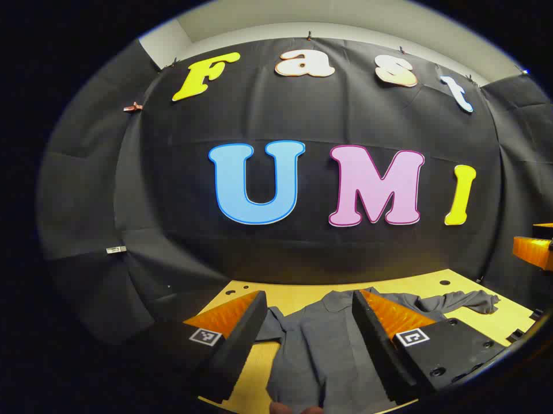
Q1. Straight-line distance, pixel (330, 215) to the yellow counter at (287, 295)? Tell me briefly.
A1. Straight-line distance, pixel (330, 215) to the yellow counter at (287, 295): 0.402 meters.

Q2. Work out how far pixel (330, 215) is from the camera's viewpoint. Answer in a sentence.
A2. The image puts pixel (330, 215) at a depth of 0.606 meters.

Q3. Now determine: the grey shirt at (315, 344) or the yellow counter at (287, 295), which is farther from the camera? Answer in a sentence.
A3. Comparing the grey shirt at (315, 344) with the yellow counter at (287, 295), the object at greater depth is the yellow counter.

Q4. Depth of the black cloth wall at (310, 241) from the viewer? Answer in a sentence.
A4. The image puts the black cloth wall at (310, 241) at a depth of 0.642 meters.

Q5. Can you see whether pixel (371, 111) or pixel (157, 203) is farther from the camera? Answer in a sentence.
A5. Ranking pixel (371, 111) and pixel (157, 203) by depth, the farther comes out as pixel (157, 203).

